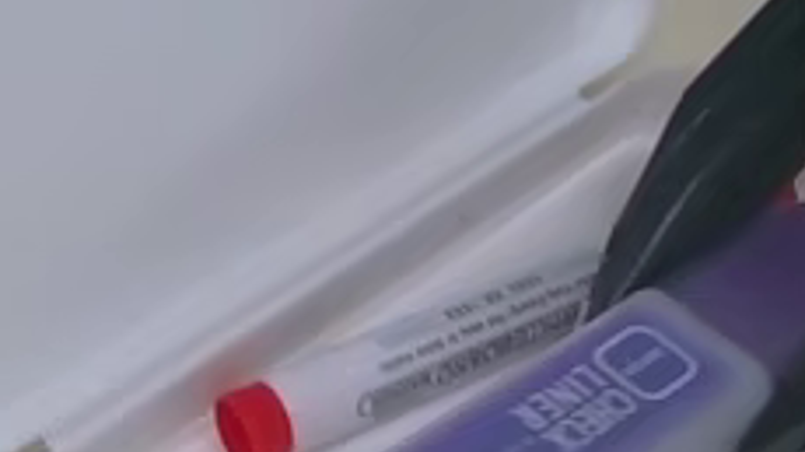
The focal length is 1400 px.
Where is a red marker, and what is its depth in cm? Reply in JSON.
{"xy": [418, 362], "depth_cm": 23.6}
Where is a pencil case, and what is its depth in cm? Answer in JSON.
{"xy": [106, 75], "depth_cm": 20.4}
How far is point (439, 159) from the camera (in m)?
0.27
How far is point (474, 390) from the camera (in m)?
0.24
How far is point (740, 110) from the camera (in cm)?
20.9
